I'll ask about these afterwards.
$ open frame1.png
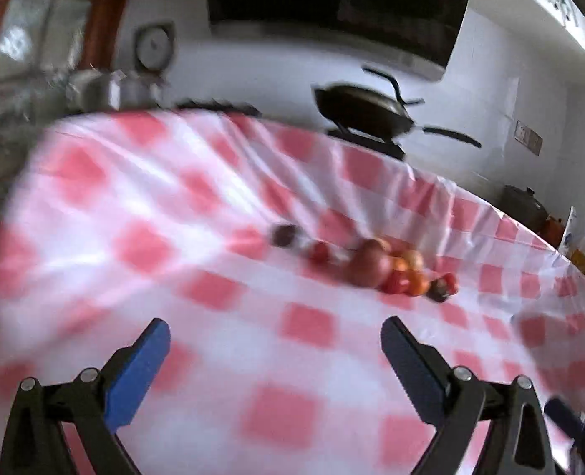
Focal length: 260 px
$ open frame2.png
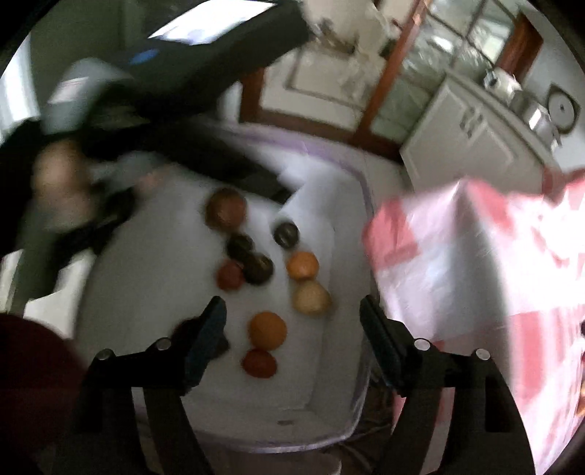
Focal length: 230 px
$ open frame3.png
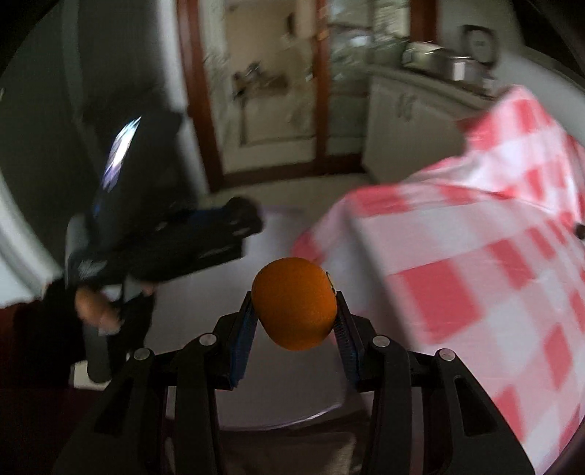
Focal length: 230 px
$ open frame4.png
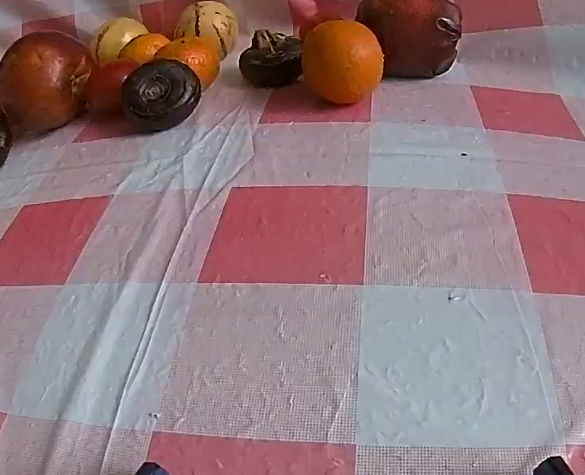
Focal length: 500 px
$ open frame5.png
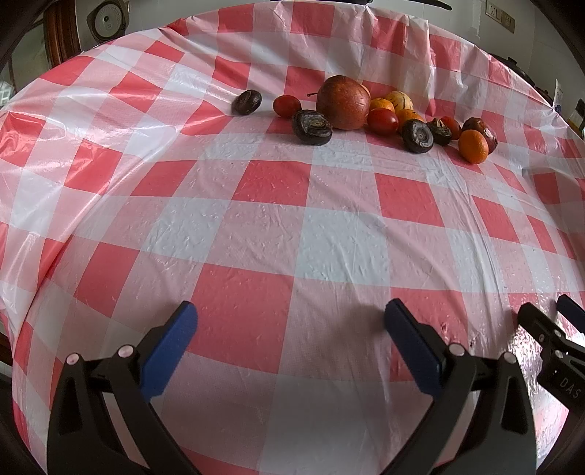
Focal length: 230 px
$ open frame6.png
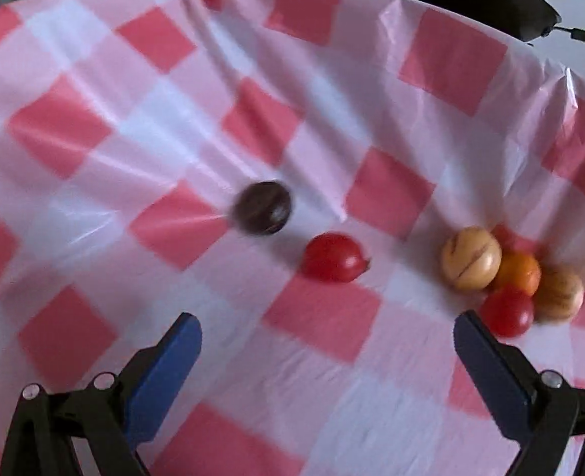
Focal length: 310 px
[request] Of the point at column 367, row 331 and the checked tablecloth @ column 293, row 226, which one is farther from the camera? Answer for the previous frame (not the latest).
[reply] The checked tablecloth @ column 293, row 226.
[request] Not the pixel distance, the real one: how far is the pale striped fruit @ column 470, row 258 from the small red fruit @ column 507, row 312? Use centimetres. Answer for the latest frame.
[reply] Approx. 4.4 centimetres.
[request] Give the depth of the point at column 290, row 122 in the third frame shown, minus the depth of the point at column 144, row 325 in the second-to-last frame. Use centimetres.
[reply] 222.0 centimetres.
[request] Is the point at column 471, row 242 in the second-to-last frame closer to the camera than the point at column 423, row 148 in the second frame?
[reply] Yes.
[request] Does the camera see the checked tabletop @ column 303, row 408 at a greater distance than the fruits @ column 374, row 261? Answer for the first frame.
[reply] No.
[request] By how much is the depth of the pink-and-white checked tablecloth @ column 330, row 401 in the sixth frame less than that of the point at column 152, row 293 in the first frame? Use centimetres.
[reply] 10.0 centimetres.
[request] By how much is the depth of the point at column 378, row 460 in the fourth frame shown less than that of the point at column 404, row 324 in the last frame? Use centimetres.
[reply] 7.2 centimetres.
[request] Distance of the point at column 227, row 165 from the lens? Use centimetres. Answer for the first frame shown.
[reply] Approx. 35.1 centimetres.
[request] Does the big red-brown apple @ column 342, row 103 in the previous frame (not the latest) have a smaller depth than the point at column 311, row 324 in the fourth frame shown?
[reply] No.
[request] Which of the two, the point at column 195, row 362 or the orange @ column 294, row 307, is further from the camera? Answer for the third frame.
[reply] The orange @ column 294, row 307.
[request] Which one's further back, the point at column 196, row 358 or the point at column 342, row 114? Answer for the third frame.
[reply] The point at column 342, row 114.
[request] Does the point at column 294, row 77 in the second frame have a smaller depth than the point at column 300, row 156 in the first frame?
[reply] No.
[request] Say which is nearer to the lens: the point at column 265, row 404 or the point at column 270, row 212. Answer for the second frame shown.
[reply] The point at column 265, row 404.
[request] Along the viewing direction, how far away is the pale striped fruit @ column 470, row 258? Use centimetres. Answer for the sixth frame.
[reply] Approx. 17.6 centimetres.
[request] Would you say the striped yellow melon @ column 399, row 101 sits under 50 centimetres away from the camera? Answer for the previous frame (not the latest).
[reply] Yes.
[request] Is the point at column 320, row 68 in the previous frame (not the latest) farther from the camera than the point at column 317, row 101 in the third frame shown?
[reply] No.
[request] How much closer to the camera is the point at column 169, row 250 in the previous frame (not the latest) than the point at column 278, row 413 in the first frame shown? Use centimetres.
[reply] 2.7 centimetres.
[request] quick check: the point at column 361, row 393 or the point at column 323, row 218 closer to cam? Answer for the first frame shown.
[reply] The point at column 361, row 393.
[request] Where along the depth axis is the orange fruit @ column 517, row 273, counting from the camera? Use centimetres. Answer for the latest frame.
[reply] Approx. 17.5 centimetres.
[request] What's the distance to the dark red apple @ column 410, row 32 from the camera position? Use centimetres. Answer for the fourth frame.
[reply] Approx. 24.5 centimetres.
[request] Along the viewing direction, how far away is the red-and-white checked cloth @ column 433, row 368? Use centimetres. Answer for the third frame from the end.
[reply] Approx. 12.1 centimetres.
